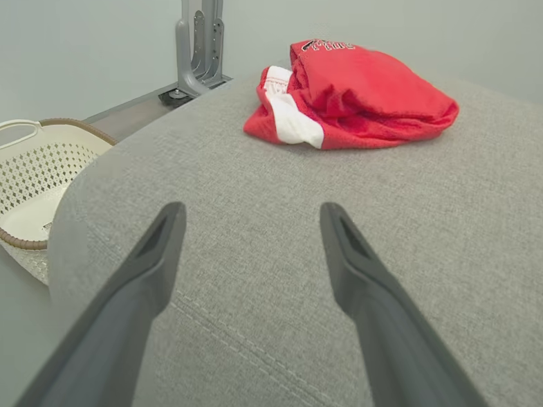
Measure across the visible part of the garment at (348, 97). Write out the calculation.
Real size ≈ 17.9 cm
Opposite edges: (258, 87), (458, 110)
Apparent size = √((458 − 258)² + (110 − 87)²) = 201 px
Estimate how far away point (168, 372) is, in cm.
20.9
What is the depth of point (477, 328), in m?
0.18
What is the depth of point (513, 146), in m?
0.30
